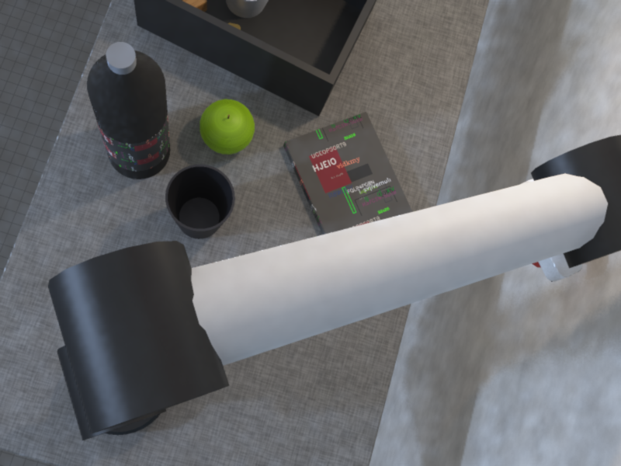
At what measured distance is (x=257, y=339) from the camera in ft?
1.82

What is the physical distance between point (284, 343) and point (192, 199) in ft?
1.85

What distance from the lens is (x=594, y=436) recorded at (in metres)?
0.82

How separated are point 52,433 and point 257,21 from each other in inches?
25.83

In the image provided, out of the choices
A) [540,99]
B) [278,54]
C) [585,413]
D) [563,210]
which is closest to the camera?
[563,210]

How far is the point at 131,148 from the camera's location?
38.61 inches

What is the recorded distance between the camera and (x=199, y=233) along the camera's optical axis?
1.03m

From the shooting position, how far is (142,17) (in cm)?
112.8

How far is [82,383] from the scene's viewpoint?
508mm

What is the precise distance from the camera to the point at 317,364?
109.3 cm

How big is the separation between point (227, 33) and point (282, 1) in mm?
183

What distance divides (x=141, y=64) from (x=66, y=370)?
347 millimetres

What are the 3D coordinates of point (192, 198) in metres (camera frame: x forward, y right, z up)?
(1.113, -0.167, 0.049)

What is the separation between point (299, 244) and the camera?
59.9cm

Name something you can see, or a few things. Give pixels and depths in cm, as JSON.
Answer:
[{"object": "bottle", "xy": [130, 110], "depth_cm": 87.7}]

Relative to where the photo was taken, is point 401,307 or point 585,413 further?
point 401,307

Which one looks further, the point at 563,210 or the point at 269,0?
the point at 269,0

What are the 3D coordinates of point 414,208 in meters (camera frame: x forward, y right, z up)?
(1.165, 0.155, 0.036)
